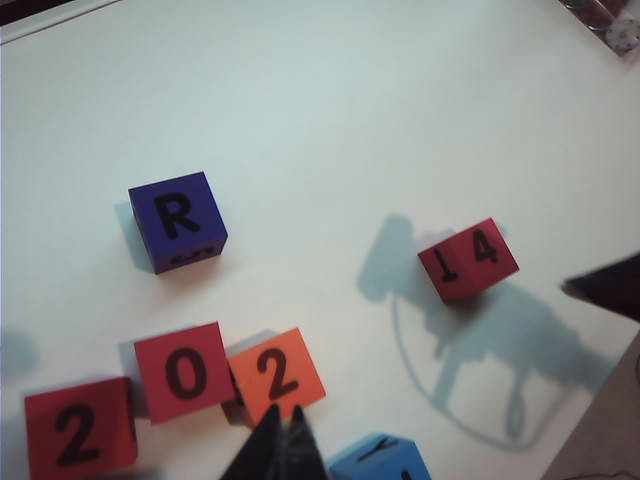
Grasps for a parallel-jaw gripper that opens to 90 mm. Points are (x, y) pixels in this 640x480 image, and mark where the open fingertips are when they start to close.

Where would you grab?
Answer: [[218, 309], [240, 436]]

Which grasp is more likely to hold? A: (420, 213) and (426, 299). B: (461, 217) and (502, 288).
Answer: B

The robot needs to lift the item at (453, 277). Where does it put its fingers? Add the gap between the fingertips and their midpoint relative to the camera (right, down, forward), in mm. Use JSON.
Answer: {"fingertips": [[437, 227], [487, 298]], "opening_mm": 76, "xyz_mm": [119, 19, 403]}

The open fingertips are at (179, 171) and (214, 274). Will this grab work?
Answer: Yes

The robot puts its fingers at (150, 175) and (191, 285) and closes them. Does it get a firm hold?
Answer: Yes

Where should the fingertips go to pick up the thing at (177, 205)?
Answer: [[126, 241], [227, 213]]

